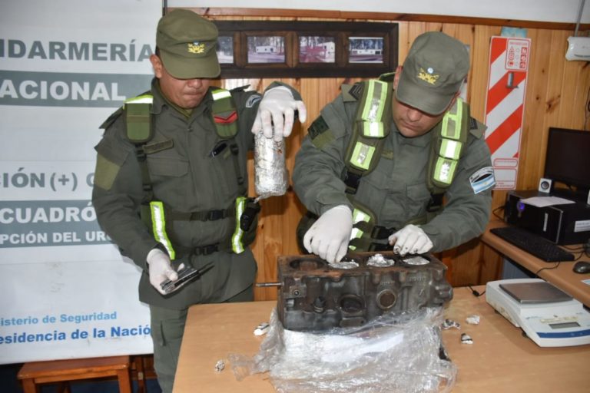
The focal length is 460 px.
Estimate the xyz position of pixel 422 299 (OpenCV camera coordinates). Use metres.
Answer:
(0.41, 0.33, 1.49)

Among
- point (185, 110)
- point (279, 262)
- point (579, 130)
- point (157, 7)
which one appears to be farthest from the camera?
point (579, 130)

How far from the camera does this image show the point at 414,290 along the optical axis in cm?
148

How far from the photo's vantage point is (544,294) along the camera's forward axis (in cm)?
173

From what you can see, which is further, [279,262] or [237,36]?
[237,36]

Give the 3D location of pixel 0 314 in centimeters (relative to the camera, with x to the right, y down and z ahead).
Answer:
(-152, 61, 237)

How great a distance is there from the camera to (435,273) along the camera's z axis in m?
1.48

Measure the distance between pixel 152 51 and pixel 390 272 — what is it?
1615 mm

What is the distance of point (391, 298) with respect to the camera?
1465 millimetres

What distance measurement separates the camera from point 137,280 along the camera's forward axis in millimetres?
2441

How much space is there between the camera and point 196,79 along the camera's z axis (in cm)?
172

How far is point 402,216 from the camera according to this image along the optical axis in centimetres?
195

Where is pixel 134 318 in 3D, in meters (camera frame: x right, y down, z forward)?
(-0.86, 0.65, 2.47)

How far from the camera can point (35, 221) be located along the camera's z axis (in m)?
2.32

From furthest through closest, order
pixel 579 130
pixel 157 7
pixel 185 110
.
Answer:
pixel 579 130
pixel 157 7
pixel 185 110

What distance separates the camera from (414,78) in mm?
1616

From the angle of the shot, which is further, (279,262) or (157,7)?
(157,7)

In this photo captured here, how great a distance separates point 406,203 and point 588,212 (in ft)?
4.11

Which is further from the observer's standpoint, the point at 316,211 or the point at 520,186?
the point at 520,186

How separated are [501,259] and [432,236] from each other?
178cm

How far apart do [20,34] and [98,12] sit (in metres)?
0.38

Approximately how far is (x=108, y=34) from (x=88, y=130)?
48cm

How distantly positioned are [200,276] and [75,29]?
1.36m
